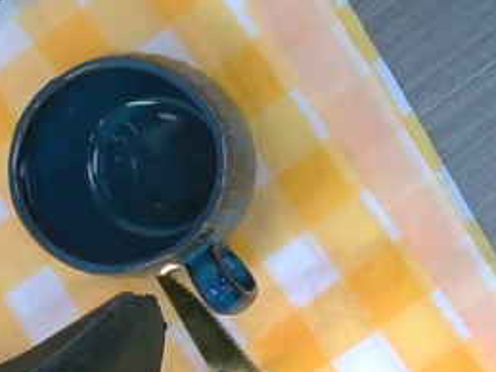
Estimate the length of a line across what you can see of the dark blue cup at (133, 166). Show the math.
Actual size ≈ 8.4 cm
Edge pixels: (15, 130), (248, 201)
Size in the image = sqrt((248 - 15)^2 + (201 - 130)^2) = 244 px
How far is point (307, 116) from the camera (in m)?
0.315
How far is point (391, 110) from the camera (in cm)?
31.5
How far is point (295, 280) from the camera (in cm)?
32.0
